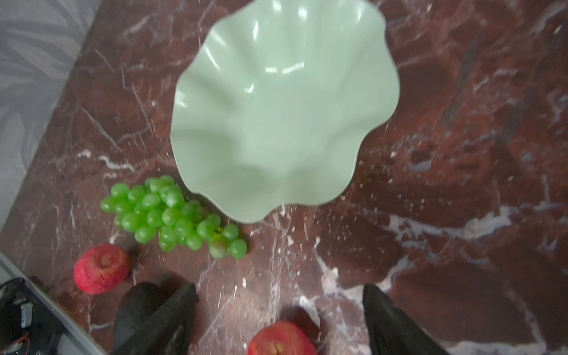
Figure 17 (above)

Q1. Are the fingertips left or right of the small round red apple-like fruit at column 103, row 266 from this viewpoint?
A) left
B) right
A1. B) right

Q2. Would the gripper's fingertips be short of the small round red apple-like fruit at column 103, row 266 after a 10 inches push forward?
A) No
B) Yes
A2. A) No

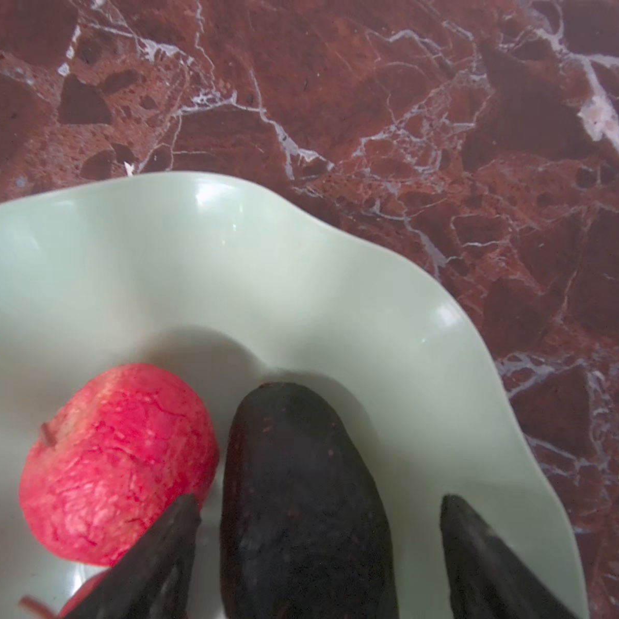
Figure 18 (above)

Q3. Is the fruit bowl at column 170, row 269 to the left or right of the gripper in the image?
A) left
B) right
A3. A) left

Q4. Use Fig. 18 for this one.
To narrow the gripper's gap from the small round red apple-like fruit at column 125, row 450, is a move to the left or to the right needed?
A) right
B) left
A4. B) left

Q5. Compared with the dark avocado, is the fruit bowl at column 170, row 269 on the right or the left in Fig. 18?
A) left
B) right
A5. A) left

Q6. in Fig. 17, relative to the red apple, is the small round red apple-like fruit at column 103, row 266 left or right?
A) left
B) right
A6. A) left

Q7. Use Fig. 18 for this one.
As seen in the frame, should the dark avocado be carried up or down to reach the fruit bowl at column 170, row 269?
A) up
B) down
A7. A) up

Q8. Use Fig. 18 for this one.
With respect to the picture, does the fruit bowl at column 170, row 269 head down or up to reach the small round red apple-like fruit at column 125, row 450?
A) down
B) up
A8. A) down

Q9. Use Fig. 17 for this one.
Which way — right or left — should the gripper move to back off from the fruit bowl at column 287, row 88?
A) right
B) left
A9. B) left

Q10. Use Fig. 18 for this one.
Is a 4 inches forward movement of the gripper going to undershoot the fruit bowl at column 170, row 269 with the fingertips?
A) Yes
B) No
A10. B) No

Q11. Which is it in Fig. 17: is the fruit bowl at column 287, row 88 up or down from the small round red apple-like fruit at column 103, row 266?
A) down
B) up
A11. B) up

